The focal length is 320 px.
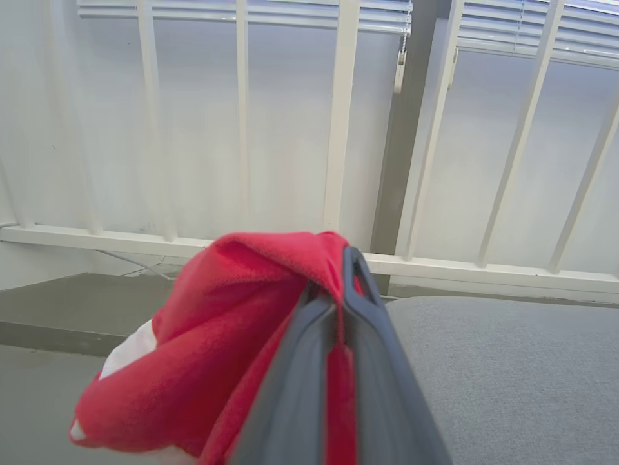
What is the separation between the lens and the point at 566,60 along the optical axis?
0.610 m

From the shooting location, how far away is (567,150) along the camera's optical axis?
2.760 ft

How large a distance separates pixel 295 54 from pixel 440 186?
1.804 feet

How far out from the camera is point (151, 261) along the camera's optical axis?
1.060 metres

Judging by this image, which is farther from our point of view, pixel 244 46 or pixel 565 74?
pixel 565 74

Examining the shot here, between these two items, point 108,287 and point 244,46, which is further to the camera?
point 108,287

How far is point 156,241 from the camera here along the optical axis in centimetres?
80.5

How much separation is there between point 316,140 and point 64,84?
0.619m

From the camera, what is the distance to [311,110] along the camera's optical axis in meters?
0.878

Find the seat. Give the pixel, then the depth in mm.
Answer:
[561,369], 331 mm

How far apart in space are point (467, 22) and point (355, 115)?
1.130 feet

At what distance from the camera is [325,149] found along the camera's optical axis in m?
0.913

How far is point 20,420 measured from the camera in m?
0.622

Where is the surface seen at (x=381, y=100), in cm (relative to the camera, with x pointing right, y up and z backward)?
(20.0, 36.6, -86.3)

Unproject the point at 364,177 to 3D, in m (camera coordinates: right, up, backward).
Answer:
(0.168, 0.167, -0.954)

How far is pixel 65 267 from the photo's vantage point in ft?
3.145

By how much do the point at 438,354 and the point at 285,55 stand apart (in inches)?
31.26

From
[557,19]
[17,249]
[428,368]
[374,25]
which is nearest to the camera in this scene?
[428,368]
